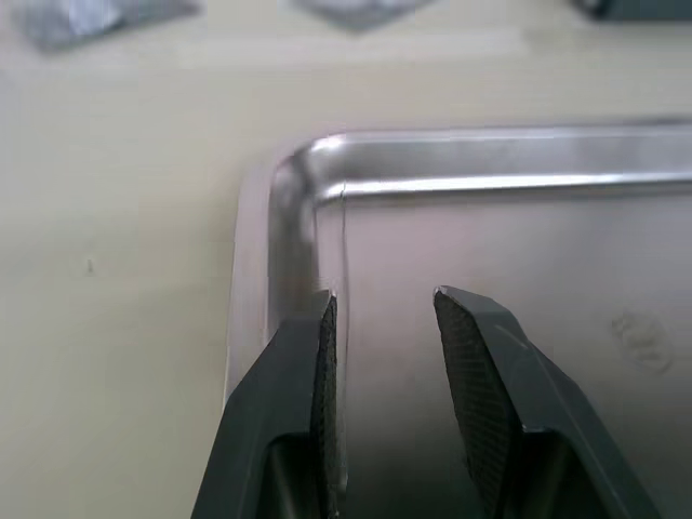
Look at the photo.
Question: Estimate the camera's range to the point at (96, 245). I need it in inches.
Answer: Depth: 7.8 inches.

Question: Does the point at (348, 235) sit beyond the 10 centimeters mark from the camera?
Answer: yes

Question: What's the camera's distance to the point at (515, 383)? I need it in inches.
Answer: Around 2.5 inches.

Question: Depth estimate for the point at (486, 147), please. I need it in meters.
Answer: 0.218 meters, roughly.

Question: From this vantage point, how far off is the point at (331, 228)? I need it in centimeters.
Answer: Maybe 20.3 centimeters.

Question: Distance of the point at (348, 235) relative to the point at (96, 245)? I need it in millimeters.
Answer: Looks like 119 millimeters.

